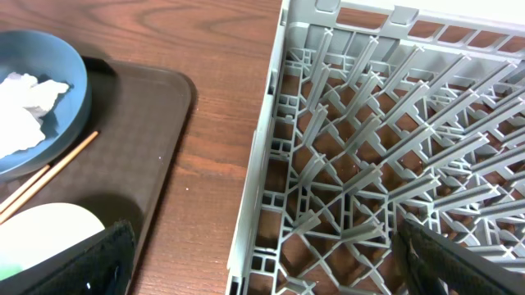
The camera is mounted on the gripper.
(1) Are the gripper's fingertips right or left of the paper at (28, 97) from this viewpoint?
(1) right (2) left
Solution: (1) right
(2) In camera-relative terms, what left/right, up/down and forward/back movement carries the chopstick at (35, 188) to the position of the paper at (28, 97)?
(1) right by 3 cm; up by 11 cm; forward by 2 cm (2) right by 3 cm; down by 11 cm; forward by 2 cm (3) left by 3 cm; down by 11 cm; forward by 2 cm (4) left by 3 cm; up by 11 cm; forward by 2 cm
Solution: (4) left by 3 cm; up by 11 cm; forward by 2 cm
